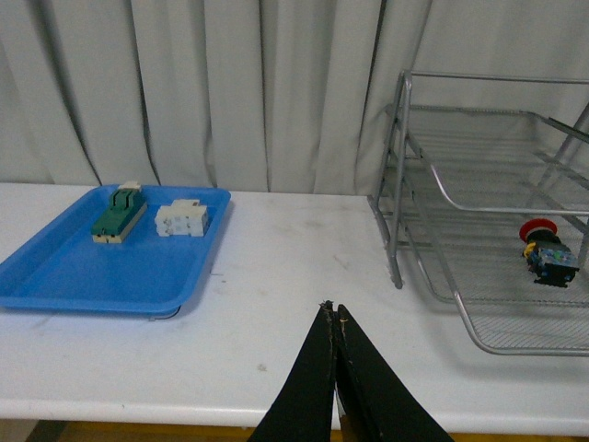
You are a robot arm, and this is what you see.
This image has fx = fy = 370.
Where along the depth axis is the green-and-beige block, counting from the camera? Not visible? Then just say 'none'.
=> About 24.0 inches.
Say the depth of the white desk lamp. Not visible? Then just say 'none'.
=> none
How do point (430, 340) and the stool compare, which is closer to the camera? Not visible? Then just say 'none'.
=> none
